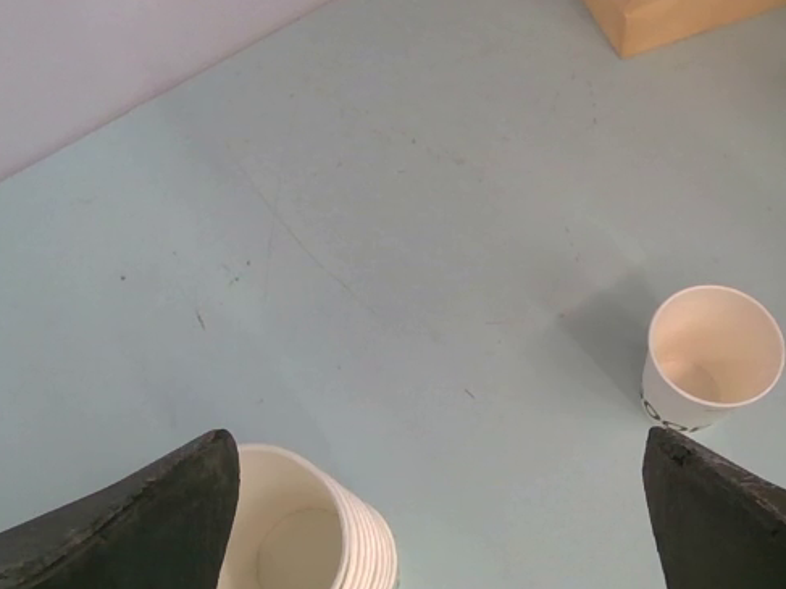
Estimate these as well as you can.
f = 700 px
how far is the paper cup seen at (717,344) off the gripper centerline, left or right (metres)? 0.205 to the right
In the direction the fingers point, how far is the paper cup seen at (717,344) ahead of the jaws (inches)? 10.1
